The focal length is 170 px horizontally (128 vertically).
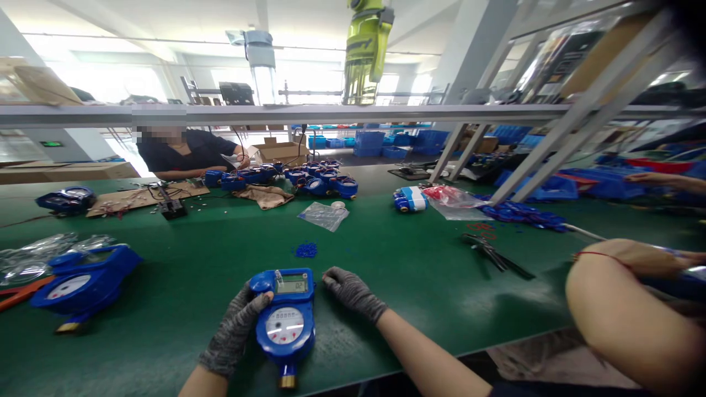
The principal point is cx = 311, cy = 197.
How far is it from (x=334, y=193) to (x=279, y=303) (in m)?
0.615

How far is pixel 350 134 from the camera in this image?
205.09 inches

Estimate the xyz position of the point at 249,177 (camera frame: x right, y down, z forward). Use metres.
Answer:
(-0.329, -0.139, 0.906)

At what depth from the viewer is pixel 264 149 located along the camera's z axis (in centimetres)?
281.2

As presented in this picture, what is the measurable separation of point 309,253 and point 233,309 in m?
0.260

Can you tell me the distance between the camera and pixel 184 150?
1.076 metres

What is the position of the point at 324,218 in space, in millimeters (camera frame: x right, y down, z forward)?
(48, 104, 640)

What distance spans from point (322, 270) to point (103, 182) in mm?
1868

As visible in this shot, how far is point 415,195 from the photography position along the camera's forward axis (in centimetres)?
70.1

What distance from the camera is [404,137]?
5.643m

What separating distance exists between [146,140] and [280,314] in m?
1.309

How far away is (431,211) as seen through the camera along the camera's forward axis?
0.743 metres

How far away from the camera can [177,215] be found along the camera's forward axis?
2.328 feet

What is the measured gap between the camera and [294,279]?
1.069 ft

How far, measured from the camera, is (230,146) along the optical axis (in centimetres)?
119.9

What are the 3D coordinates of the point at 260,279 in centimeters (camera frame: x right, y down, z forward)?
(-9.1, 19.2, 30.5)

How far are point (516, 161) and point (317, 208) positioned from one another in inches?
46.34
